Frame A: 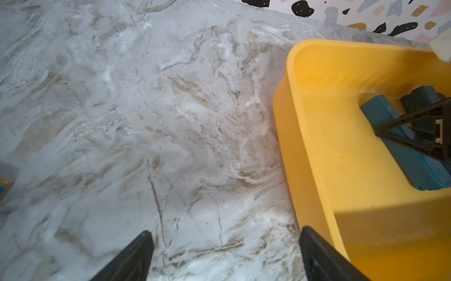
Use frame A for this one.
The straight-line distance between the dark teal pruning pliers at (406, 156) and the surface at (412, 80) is 0.13 metres.
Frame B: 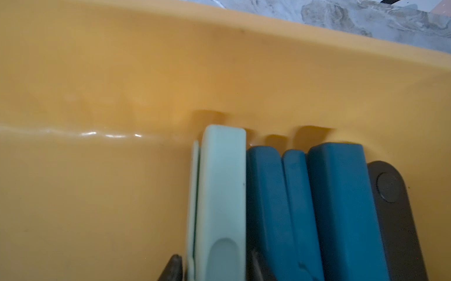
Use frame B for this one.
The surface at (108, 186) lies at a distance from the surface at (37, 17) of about 0.07 metres.
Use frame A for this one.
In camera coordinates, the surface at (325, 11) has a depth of 0.34 metres.
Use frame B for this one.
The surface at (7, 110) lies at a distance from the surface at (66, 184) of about 0.04 metres.
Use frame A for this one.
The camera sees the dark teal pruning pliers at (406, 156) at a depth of 0.22 metres.
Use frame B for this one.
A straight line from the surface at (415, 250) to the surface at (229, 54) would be 0.12 metres long.
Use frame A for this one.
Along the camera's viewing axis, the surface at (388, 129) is 0.23 metres out.
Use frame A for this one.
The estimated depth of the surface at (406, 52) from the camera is 0.23 metres.
